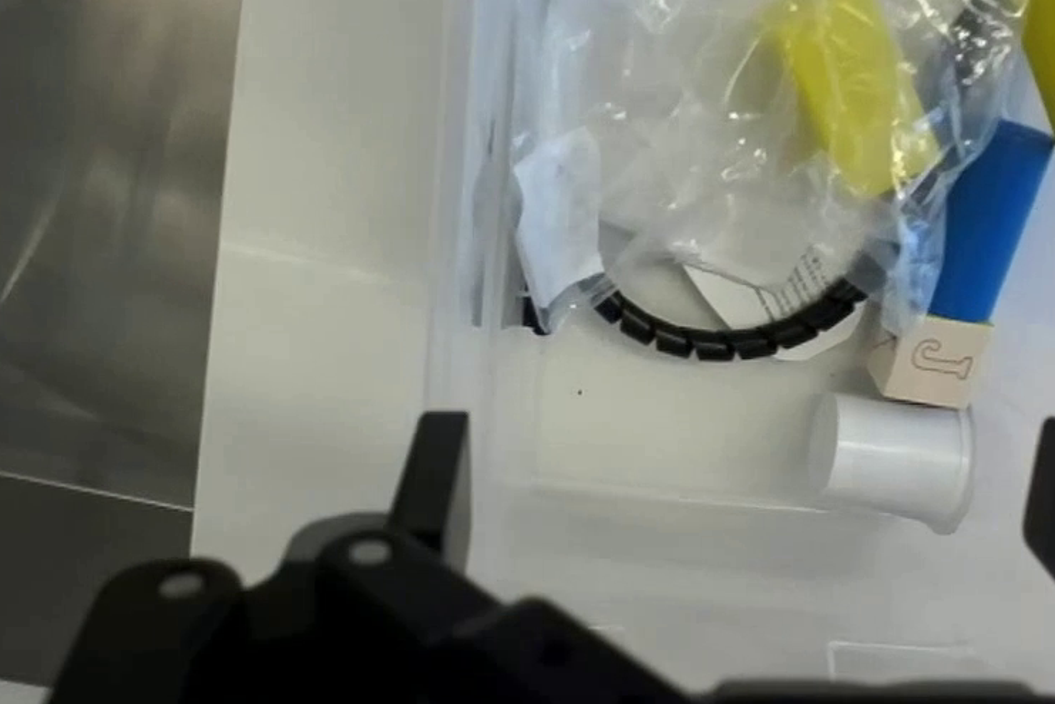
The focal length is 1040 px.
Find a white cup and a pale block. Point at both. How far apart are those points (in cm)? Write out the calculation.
White cup: at (894, 459), depth: about 34.5 cm
Pale block: at (948, 362), depth: about 33.7 cm
Gap across the image: about 3.5 cm
Depth gap = 34.5 - 33.7 = 0.8 cm
Distance = sqrt(gap across the image^2 + depth gap^2) = sqrt(3.5^2 + 0.8^2) = 3.6 cm
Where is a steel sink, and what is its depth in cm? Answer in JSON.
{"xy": [46, 42], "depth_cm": 50.6}
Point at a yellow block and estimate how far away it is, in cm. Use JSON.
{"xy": [843, 84], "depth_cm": 30.1}
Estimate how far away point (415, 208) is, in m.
0.357
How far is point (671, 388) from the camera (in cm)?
38.3
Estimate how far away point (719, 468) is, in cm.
39.8
